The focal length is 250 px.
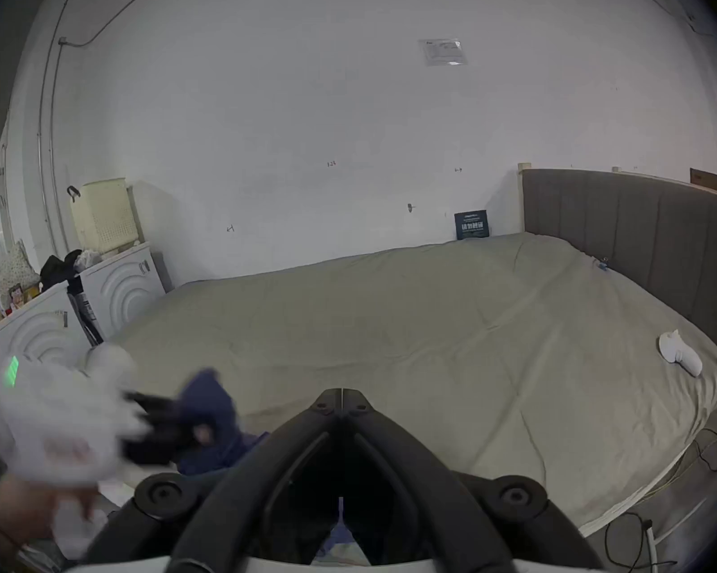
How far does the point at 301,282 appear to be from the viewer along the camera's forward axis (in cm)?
101.7

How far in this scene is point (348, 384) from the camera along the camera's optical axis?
1.448 feet

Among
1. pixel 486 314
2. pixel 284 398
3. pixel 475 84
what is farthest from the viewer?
pixel 475 84

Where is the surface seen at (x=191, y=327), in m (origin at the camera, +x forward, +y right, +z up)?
(0.754, -0.578, -0.148)

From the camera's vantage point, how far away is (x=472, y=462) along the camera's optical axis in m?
0.262

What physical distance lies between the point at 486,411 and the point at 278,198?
1254mm

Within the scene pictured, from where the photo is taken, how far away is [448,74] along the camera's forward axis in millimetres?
907

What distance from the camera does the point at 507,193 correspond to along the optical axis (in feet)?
3.667

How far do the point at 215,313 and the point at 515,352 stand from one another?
93.6cm

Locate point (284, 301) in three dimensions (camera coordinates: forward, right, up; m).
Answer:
(0.859, -0.256, -0.051)

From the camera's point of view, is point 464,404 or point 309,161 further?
point 309,161

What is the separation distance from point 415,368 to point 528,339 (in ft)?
0.778

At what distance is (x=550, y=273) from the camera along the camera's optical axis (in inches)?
23.92

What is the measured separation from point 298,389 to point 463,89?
140.3 cm

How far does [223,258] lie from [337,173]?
830 mm

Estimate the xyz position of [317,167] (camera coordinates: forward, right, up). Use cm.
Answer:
(115.0, -19.7, 58.4)

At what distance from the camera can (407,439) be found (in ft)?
0.233

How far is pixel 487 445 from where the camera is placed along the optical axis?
10.86 inches

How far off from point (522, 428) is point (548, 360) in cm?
15.6

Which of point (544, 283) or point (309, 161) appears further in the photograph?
point (309, 161)

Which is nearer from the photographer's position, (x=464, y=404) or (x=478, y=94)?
(x=464, y=404)

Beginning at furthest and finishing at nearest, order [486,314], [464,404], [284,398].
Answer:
1. [486,314]
2. [284,398]
3. [464,404]

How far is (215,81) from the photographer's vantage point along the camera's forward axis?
0.959m
